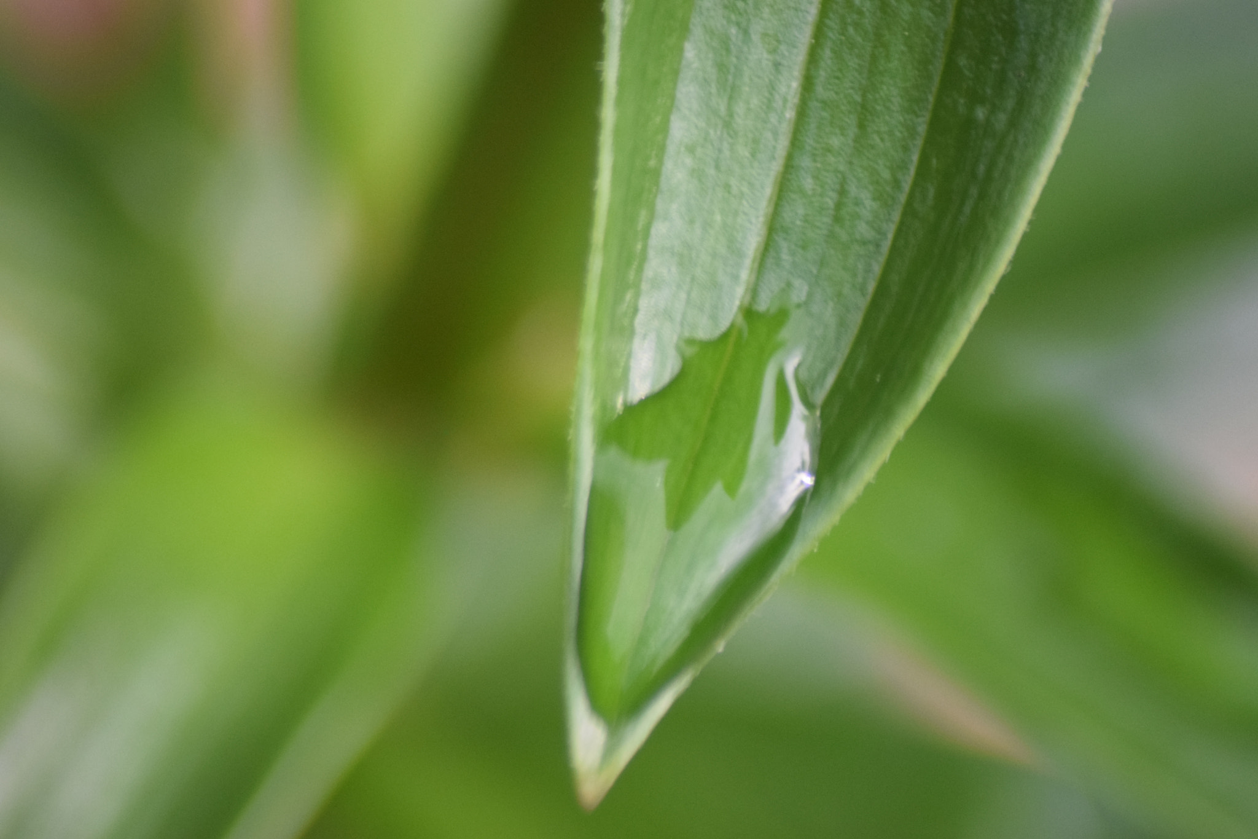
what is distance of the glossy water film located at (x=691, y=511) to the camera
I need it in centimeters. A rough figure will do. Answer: 5
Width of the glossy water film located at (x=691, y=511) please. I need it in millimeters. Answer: 7
